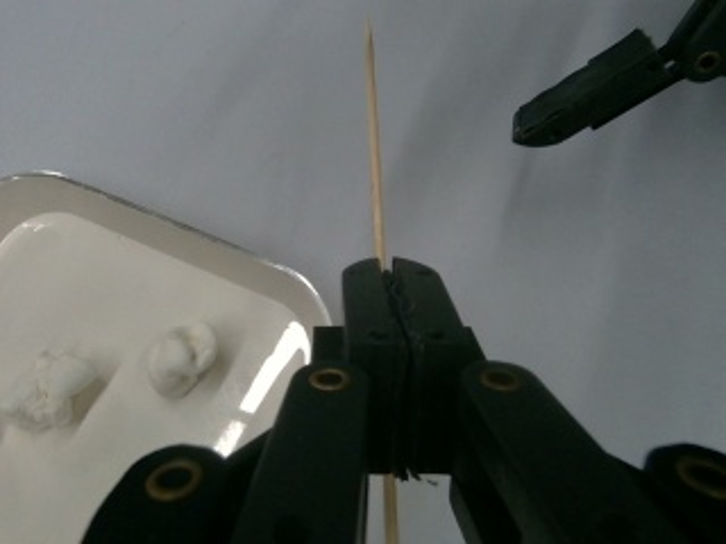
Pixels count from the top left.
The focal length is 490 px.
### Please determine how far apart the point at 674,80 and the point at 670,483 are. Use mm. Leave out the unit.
114

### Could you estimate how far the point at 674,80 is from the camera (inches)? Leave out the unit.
5.1

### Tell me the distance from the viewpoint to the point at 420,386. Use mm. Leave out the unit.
79

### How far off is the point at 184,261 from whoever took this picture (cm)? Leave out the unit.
18.2

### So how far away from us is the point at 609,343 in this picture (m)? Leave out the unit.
0.176

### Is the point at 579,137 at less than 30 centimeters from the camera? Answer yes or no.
Yes.

